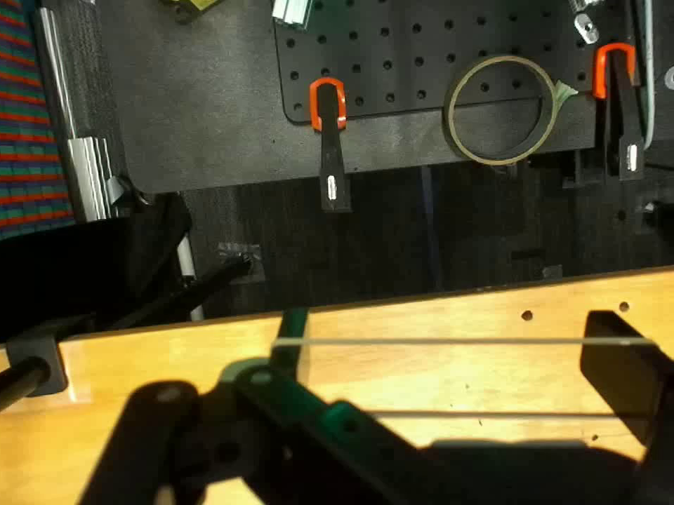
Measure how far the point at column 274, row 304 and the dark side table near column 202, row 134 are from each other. 94.7 cm.
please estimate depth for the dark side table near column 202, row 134 45.1 cm.
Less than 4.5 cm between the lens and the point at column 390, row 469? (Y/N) N.
